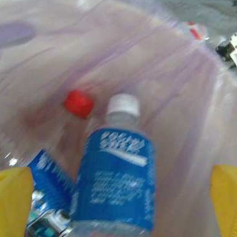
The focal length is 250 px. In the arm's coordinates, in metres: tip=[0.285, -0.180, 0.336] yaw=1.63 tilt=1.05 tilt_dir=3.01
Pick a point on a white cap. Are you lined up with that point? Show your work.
White cap: pixel (122, 104)
Going straight down, the gripper lands at: (77, 209)
Offset right in the image ≈ 0.036 m
Offset up in the image ≈ 0.092 m
Image right, in the arm's axes = (cos(yaw), sin(yaw)) = (cos(1.63), sin(1.63)) = (-0.059, 0.998)
Image up, in the arm's axes = (-sin(yaw), cos(yaw)) = (-0.998, -0.059)
Move = offset right · image right + offset up · image up = 0.036 · (-0.059, 0.998) + 0.092 · (-0.998, -0.059) = (-0.094, 0.030) m
Goal = tip + move = (0.285, -0.180) + (-0.094, 0.030) = (0.191, -0.150) m
Length of the move = √((-0.094)² + 0.030²) = 0.099 m
Lined up (within 0.02 m)? 0.099 ≥ 0.02, so no
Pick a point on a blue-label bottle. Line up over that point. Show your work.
Blue-label bottle: pixel (115, 178)
Going straight down, the gripper lands at: (77, 209)
Offset right in the image ≈ 0.023 m
Offset up in the image ≈ 0.021 m
Image right, in the arm's axes = (cos(yaw), sin(yaw)) = (cos(1.63), sin(1.63)) = (-0.059, 0.998)
Image up, in the arm's axes = (-sin(yaw), cos(yaw)) = (-0.998, -0.059)
Move = offset right · image right + offset up · image up = 0.023 · (-0.059, 0.998) + 0.021 · (-0.998, -0.059) = (-0.022, 0.022) m
Goal = tip + move = (0.285, -0.180) + (-0.022, 0.022) = (0.263, -0.158) m
Length of the move = √((-0.022)² + 0.022²) = 0.031 m
Lined up before moving (within 0.02 m)? 0.031 ≥ 0.02, so no
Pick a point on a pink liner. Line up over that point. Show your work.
Pink liner: pixel (176, 61)
Going straight down, the gripper lands at: (77, 209)
Offset right in the image ≈ 0.059 m
Offset up in the image ≈ 0.103 m
Image right, in the arm's axes = (cos(yaw), sin(yaw)) = (cos(1.63), sin(1.63)) = (-0.059, 0.998)
Image up, in the arm's axes = (-sin(yaw), cos(yaw)) = (-0.998, -0.059)
Move = offset right · image right + offset up · image up = 0.059 · (-0.059, 0.998) + 0.103 · (-0.998, -0.059) = (-0.106, 0.053) m
Goal = tip + move = (0.285, -0.180) + (-0.106, 0.053) = (0.179, -0.127) m
Length of the move = √((-0.106)² + 0.053²) = 0.119 m
Lined up before moving (within 0.02 m)? 0.119 ≥ 0.02, so no
